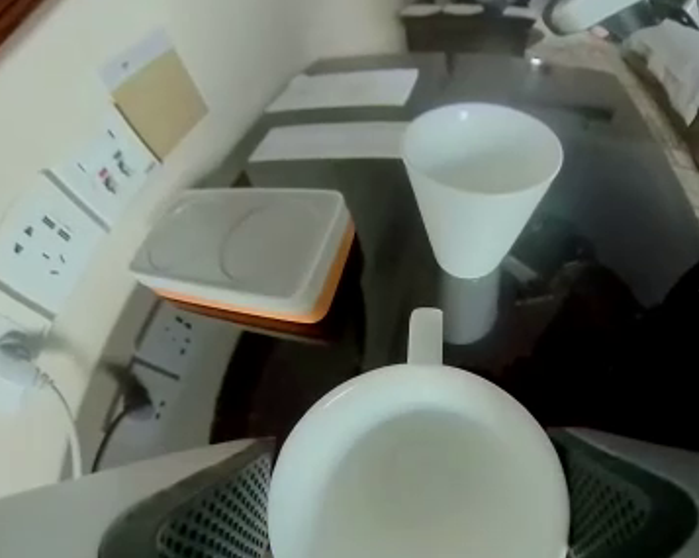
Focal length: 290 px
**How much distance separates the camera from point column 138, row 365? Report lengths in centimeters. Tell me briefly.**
Estimated at 24.1 cm.

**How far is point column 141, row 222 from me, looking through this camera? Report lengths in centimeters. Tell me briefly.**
About 30.0 cm.

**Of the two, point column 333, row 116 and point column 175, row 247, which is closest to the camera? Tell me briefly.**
That would be point column 175, row 247.

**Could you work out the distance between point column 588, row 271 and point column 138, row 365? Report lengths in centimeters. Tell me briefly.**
About 38.4 cm.

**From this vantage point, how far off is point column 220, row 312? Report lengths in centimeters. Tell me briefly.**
Depth: 24.1 cm.

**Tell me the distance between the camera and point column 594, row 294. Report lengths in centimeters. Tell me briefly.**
It's 16.5 cm away.

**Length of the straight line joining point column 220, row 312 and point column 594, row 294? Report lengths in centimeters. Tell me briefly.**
It comes to 29.1 cm.

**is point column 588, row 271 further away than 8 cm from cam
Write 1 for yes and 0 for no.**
1

